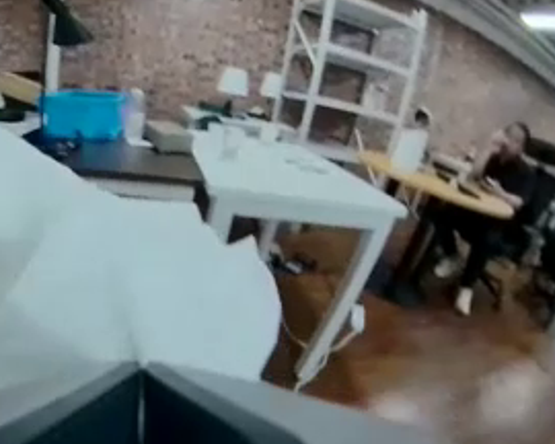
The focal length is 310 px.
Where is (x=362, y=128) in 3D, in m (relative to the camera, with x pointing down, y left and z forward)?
(-0.973, -0.944, 3.455)

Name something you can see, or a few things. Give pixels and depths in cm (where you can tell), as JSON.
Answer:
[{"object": "pillowcase", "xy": [163, 286]}, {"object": "white table", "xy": [303, 186], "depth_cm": 93.2}]

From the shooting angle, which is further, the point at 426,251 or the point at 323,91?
the point at 323,91

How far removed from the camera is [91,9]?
202.6 cm

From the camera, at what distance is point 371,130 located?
11.490ft

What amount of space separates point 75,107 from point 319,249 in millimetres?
1908

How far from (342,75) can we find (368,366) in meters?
2.68

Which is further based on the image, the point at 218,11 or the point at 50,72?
the point at 218,11

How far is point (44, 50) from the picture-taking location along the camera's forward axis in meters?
1.98

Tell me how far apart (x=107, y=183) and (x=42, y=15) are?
2.60m

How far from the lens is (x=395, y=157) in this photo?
1.90 meters

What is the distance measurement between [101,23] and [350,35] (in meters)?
2.38

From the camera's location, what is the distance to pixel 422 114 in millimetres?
1831

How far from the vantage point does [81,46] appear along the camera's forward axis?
6.942 feet

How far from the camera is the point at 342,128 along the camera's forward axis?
11.044 feet

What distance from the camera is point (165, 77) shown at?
252.2cm

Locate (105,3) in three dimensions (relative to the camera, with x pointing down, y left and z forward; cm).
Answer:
(-195.9, 131.3, 205.7)

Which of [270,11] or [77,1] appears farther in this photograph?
[270,11]
